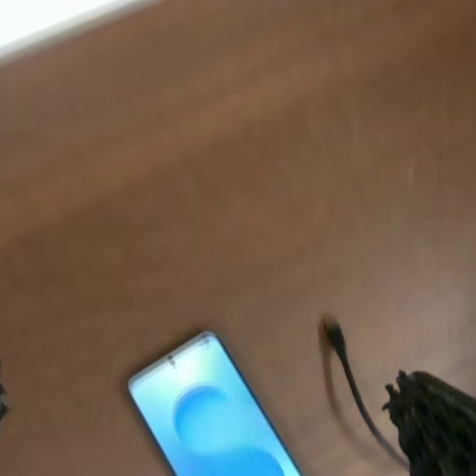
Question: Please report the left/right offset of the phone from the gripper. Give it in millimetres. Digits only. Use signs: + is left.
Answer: -7

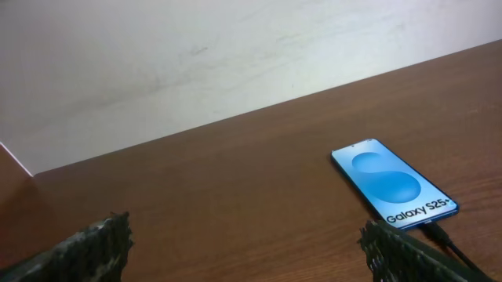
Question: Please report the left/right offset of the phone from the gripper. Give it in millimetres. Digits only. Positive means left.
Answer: -174

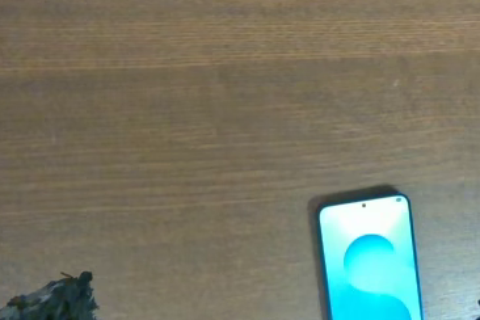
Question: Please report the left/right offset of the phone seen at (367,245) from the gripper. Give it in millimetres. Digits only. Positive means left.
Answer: -55

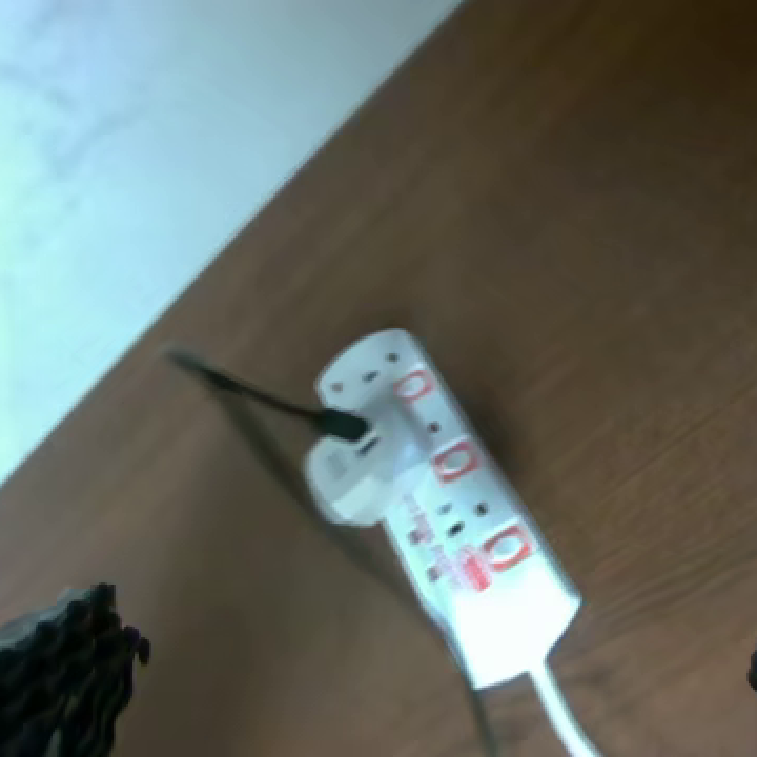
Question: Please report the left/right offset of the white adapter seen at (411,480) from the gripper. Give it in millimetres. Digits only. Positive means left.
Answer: +24

